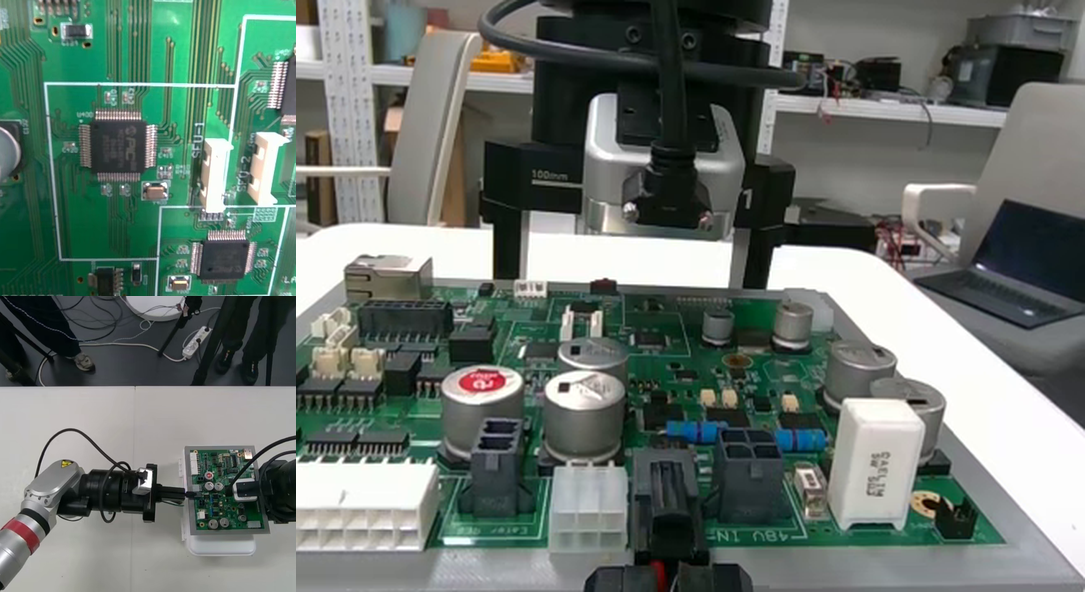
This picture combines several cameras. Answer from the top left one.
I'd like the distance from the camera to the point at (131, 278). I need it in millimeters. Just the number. 60
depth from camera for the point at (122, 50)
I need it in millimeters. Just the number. 46
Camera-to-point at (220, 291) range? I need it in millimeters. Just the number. 63
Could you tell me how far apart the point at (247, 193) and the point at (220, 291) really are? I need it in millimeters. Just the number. 25
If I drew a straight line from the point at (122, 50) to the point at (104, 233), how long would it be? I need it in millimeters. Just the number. 35
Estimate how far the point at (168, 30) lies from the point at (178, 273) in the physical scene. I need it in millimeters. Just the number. 49
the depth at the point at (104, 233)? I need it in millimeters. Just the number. 57
